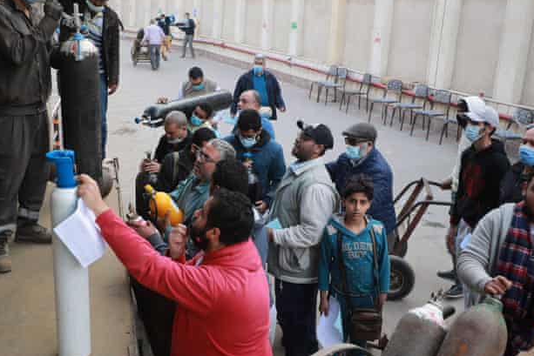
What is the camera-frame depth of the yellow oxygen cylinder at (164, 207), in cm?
322.5
